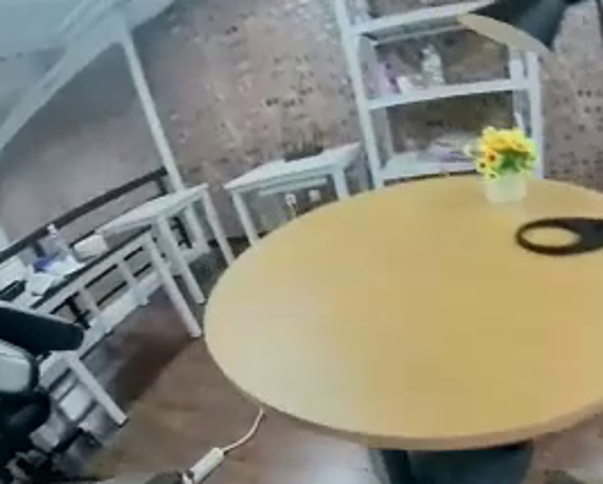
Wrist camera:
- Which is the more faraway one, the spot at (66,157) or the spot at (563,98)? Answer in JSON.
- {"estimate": "spot at (66,157)"}
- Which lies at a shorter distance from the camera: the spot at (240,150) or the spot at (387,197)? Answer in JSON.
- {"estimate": "spot at (387,197)"}
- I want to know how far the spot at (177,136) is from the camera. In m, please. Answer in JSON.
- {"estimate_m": 3.61}
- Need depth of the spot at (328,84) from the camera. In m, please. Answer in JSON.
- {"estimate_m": 2.79}
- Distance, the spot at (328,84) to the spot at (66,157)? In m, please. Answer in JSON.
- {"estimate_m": 3.67}
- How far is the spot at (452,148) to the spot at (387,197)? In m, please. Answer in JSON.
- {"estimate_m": 1.10}
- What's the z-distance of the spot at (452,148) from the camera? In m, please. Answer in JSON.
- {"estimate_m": 1.97}
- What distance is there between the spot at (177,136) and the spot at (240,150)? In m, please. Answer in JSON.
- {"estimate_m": 0.77}
